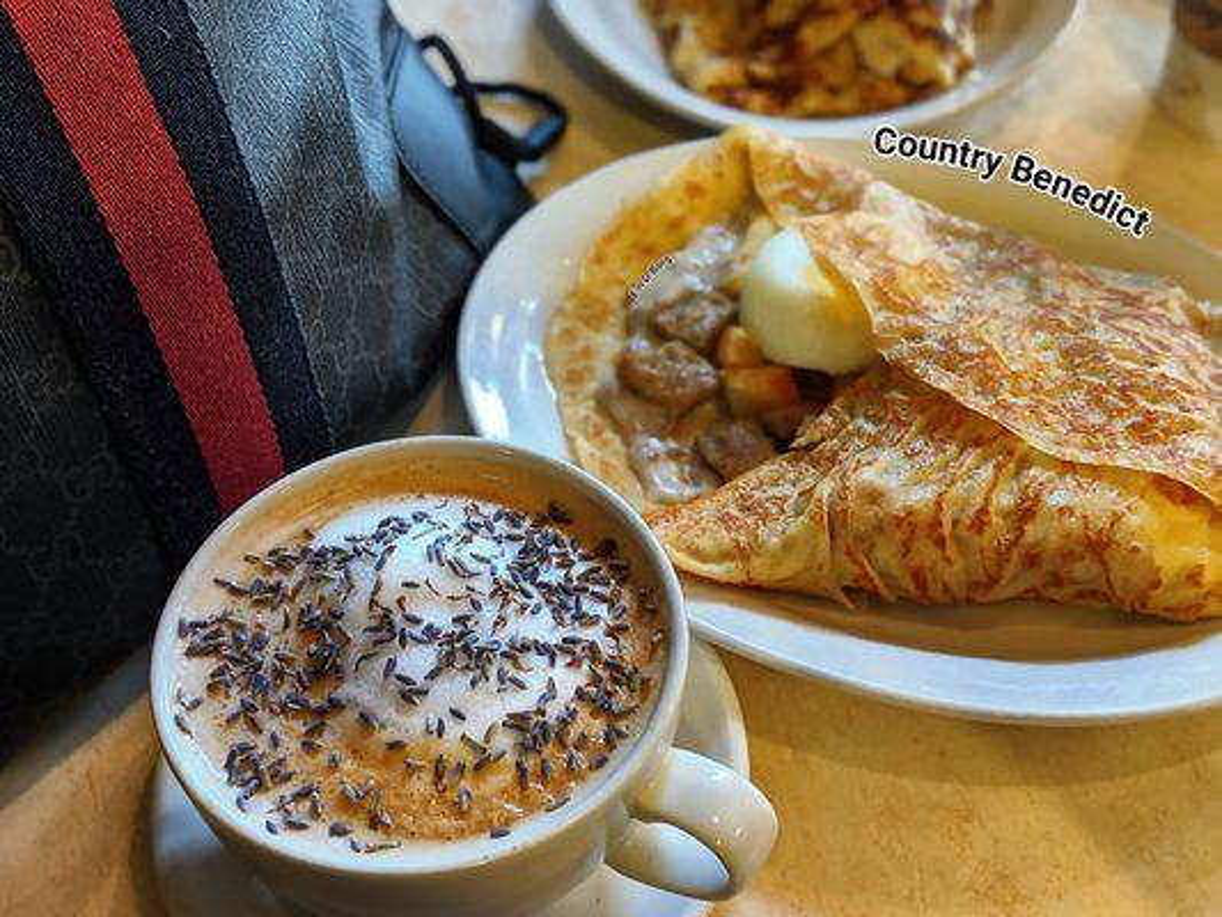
In camera coordinates, the diced potato near (x=760, y=390) has a depth of 22.6 in.
In camera coordinates, the surface at (x=264, y=326) has a depth of 19.7 in.
In camera coordinates, the cup handle has a depth of 16.3 in.
In camera coordinates, the milk foam has a depth of 16.9 in.
